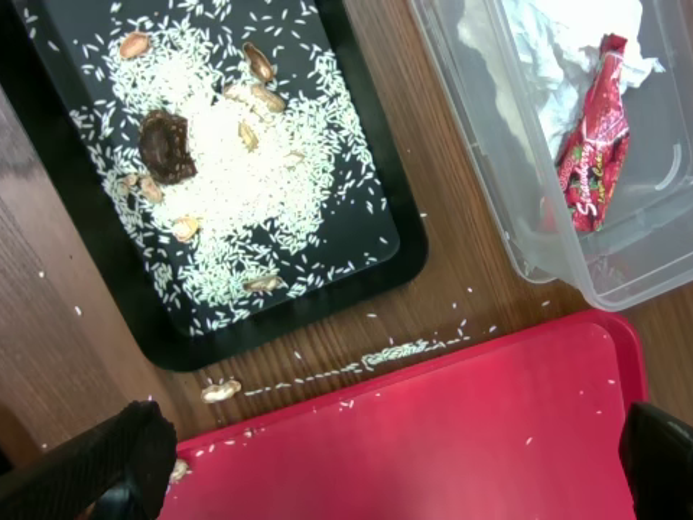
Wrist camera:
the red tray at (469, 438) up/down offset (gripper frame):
22.1 cm down
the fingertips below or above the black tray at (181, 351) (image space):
below
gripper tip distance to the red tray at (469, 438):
30.7 cm
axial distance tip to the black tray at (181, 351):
18.0 cm
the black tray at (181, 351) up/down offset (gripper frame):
11.8 cm down
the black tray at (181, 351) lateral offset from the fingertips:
14.3 cm to the left
